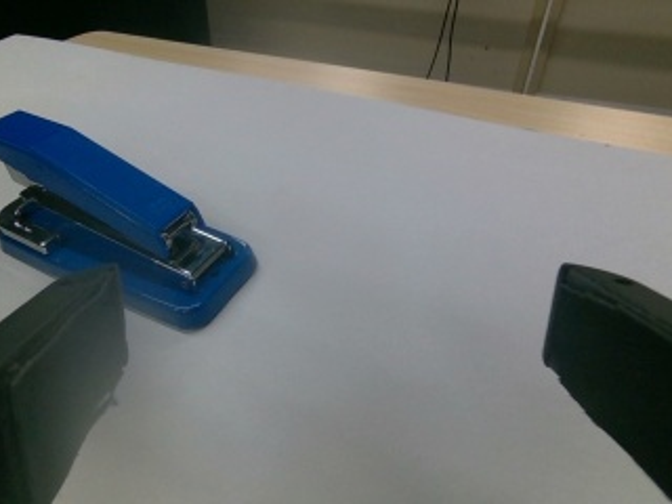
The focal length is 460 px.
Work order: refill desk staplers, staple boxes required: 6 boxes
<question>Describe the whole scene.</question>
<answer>A blue stapler rests at the left on a white-covered table with a light wood edge. Two dark gripper fingers reach in from the lower left and lower right. Behind the table are a beige wall and some thin dark cables.</answer>
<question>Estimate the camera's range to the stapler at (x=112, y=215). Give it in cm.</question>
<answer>17.7 centimeters</answer>
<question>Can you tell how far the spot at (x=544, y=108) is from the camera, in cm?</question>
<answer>36.8 centimeters</answer>
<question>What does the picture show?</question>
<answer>A blue stapler sits on a white surface, with two dark gripper fingers in the foreground.</answer>
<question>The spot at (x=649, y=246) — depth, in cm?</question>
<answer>21.6 centimeters</answer>
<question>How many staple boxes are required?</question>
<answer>6 boxes</answer>
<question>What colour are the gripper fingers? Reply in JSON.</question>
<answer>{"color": "black"}</answer>
